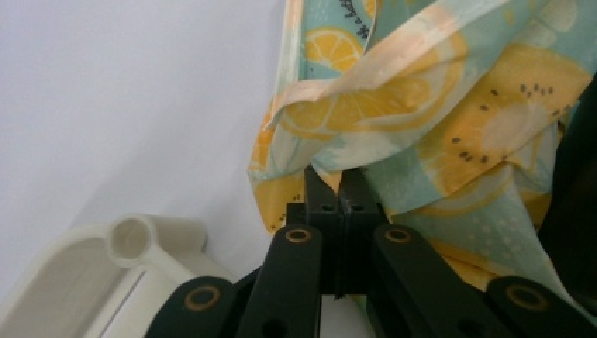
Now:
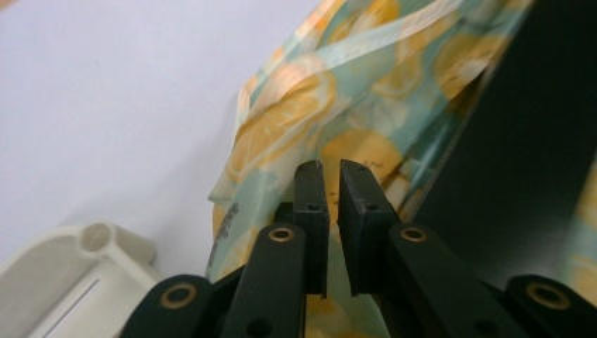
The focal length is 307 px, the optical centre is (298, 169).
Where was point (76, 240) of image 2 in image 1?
[105, 242]
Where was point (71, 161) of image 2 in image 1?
[76, 123]
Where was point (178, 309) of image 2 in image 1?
on the gripper
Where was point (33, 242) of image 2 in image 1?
[48, 251]
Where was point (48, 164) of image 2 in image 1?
[50, 129]
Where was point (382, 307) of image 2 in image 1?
on the gripper
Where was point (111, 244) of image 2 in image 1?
[153, 248]
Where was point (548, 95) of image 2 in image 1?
out of view
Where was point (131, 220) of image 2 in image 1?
[168, 195]
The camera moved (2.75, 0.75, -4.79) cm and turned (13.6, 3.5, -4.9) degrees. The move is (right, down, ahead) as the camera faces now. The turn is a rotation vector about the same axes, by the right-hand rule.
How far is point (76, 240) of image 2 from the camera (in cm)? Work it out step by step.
Same point in image 1: (105, 242)
Lens distortion: small
With the camera's turn undone = (105, 242) rotated by (-13.6, -3.5, 4.9) degrees = (49, 310)
Parallax in y = 310 - 240 = 70 px
Pixels from centre = 310 - 169 = 141 px
Depth = (focal length * move down - pixels from centre * move ahead) / parallax = (307 * 0.75 - 141 * (-4.79)) / 70 = (230.25 - (-675.39)) / 70 = 905.64 / 70 = 12.9 cm
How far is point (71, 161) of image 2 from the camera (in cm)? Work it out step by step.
Same point in image 1: (76, 123)
Lens distortion: small
With the camera's turn undone = (76, 123) rotated by (-13.6, -3.5, 4.9) degrees = (52, 176)
Parallax in x = 52 - 71 = -19 px
Pixels from centre = 52 - 298 = -246 px
Depth = (focal length * move right - pixels from centre * move ahead) / parallax = (307 * 2.75 - (-246) * (-4.79)) / (-19) = (844.25 - 1178.34) / (-19) = -334.09 / (-19) = 17.6 cm
